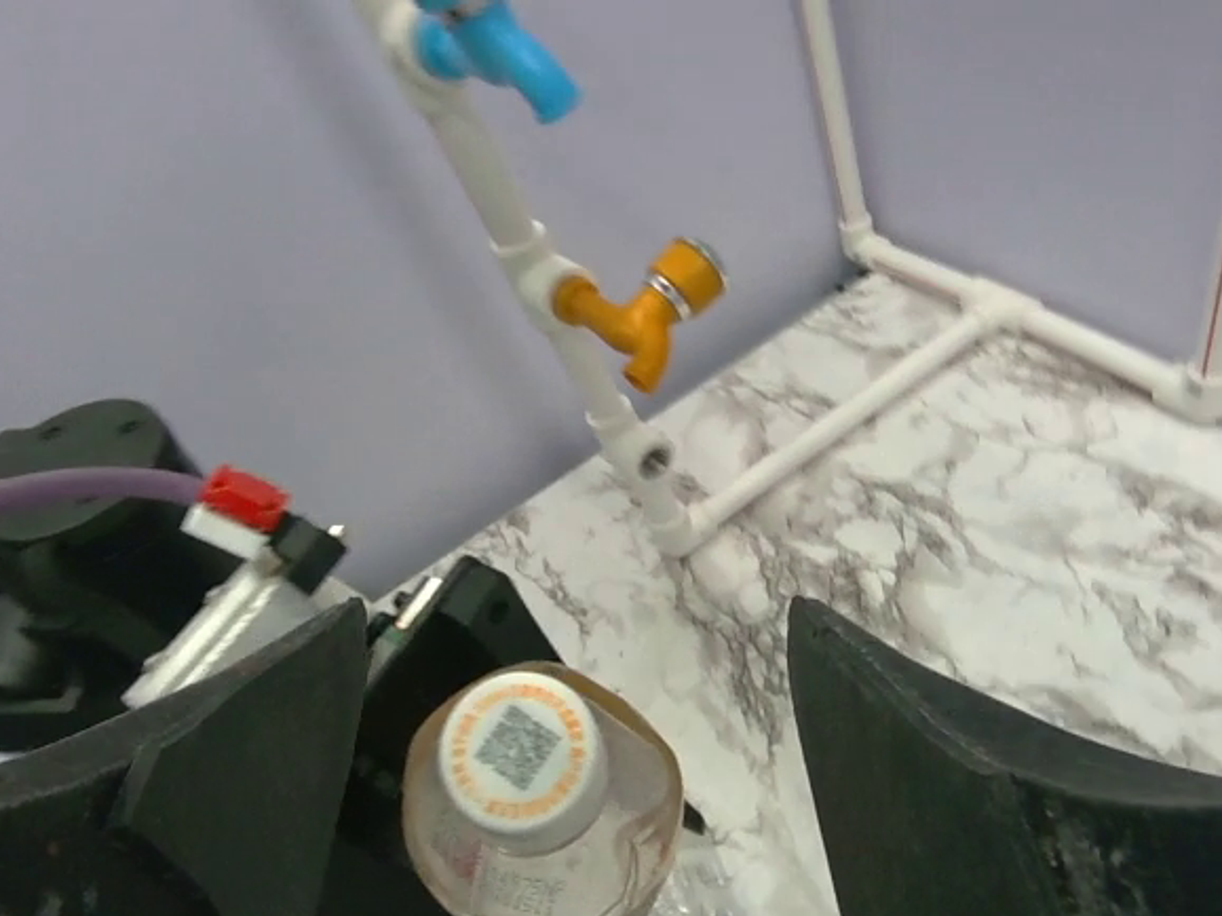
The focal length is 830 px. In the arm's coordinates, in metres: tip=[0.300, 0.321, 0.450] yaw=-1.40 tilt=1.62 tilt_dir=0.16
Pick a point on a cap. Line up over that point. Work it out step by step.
Cap: at (522, 743)
Going straight down, the gripper lands at: (668, 768)
Offset right in the image ≈ -0.013 m
Offset up in the image ≈ -0.016 m (as if seen from straight overhead; perspective puts the point's pixel above the landing spot)
Image right, in the arm's axes = (cos(yaw), sin(yaw)) = (cos(-1.40), sin(-1.40)) = (0.170, -0.985)
Image up, in the arm's axes = (-sin(yaw), cos(yaw)) = (0.985, 0.170)
Move = offset right × image right + offset up × image up = -0.013 × (0.170, -0.985) + (-0.016) × (0.985, 0.170) = (-0.018, 0.010) m
Target = tip + move = (0.300, 0.321) + (-0.018, 0.010) = (0.282, 0.331) m
Distance to move = √((-0.018)² + 0.010²) = 0.021 m
Lined up already (within 0.02 m)? 0.021 ≥ 0.02, so no
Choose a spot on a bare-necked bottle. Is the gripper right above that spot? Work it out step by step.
Bare-necked bottle: at (541, 786)
Going straight down, the gripper lands at: (668, 768)
Offset right in the image ≈ -0.010 m
Offset up in the image ≈ -0.024 m
Image right, in the arm's axes = (cos(yaw), sin(yaw)) = (cos(-1.40), sin(-1.40)) = (0.170, -0.985)
Image up, in the arm's axes = (-sin(yaw), cos(yaw)) = (0.985, 0.170)
Move = offset right × image right + offset up × image up = -0.010 × (0.170, -0.985) + (-0.024) × (0.985, 0.170) = (-0.025, 0.006) m
Target = tip + move = (0.300, 0.321) + (-0.025, 0.006) = (0.275, 0.327) m
Distance to move = √((-0.025)² + 0.006²) = 0.026 m
Lined up (within 0.02 m)? 0.026 ≥ 0.02, so no
